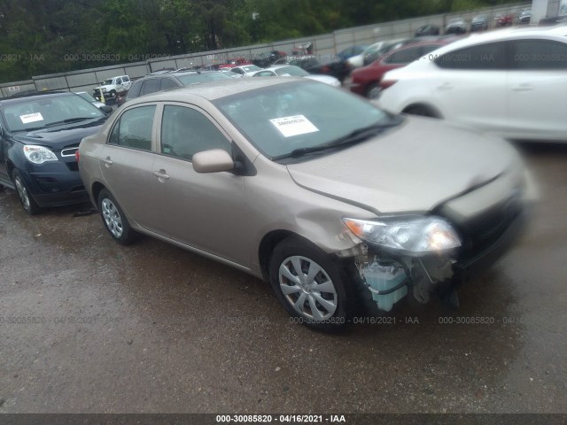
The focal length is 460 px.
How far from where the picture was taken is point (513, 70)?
17.2 ft

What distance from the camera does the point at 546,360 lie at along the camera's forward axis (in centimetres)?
249

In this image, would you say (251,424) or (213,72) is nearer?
(251,424)

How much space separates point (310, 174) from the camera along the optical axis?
283 cm

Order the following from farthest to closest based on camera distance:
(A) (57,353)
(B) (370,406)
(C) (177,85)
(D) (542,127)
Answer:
(C) (177,85) → (D) (542,127) → (A) (57,353) → (B) (370,406)

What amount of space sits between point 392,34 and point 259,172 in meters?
5.34

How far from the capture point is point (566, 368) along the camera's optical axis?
2.42 metres

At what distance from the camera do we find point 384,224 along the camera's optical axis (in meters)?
2.46

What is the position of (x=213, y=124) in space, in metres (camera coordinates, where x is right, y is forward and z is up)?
(-0.52, 3.34, 0.65)

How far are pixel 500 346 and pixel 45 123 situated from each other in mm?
6908

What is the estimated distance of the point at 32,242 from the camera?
18.3 ft

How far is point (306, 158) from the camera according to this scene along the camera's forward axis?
303 cm

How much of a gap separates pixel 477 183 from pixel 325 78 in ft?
33.6

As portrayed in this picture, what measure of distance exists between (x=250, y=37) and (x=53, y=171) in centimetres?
1297

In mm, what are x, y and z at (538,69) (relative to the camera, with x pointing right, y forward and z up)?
(2831, 5062, 1590)

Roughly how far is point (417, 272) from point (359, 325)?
0.68 meters

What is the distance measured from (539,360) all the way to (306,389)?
129 cm

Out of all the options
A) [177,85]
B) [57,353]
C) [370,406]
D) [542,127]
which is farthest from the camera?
[177,85]

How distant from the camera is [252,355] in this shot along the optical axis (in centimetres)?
293

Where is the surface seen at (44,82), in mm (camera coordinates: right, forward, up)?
(-16406, 31297, 8918)

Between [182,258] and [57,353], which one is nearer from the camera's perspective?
[57,353]

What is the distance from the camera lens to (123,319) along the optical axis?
3582 millimetres
